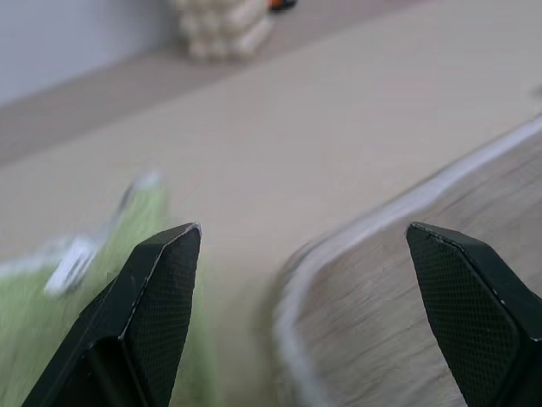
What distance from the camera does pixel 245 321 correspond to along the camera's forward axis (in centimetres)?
15.2

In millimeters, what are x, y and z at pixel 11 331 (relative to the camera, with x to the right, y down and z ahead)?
(-103, 51, 134)

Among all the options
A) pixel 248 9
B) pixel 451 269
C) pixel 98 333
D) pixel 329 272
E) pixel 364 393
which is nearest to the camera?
pixel 98 333

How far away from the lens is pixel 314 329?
14.1 centimetres

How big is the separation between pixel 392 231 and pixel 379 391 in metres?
0.075

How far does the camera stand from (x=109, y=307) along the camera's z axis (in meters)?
0.062

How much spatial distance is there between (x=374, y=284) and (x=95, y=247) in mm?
126

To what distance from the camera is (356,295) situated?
0.481 feet

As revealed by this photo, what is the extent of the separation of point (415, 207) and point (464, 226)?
2.4cm

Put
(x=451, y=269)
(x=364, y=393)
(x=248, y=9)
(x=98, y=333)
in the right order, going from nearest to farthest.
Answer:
(x=98, y=333) < (x=451, y=269) < (x=364, y=393) < (x=248, y=9)

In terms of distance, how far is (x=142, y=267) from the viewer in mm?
70

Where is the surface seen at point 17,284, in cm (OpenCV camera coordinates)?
(-11.4, 3.6, 15.2)

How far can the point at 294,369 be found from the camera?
0.132 m

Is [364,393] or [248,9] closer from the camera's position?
[364,393]

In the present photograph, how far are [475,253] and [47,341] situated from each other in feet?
0.477

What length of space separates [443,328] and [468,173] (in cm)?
13.0

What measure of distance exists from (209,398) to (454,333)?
0.291ft

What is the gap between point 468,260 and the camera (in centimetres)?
7.3

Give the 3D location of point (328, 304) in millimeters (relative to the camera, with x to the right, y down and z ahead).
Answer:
(25, 44, 147)

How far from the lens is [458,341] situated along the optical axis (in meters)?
0.076

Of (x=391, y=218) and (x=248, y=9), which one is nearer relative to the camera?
(x=391, y=218)

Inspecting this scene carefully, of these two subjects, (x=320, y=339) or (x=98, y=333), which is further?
(x=320, y=339)

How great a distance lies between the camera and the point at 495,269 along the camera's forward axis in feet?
0.229
